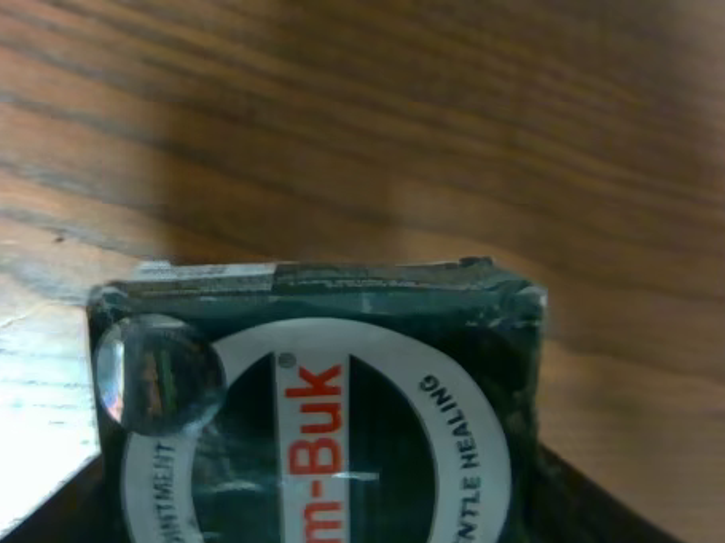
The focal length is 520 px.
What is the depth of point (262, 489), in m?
0.072
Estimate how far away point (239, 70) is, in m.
0.142
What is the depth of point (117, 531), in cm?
6.1
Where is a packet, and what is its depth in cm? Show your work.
Pixel: (314, 389)
Opposite edges: (97, 415), (534, 415)
Span in the image = 534 − 97 = 437 px
Physical span ≈ 5.9 cm
Depth = focal length × physical span ÷ span in the image = 520 × 5.9 ÷ 437 = 7.0 cm
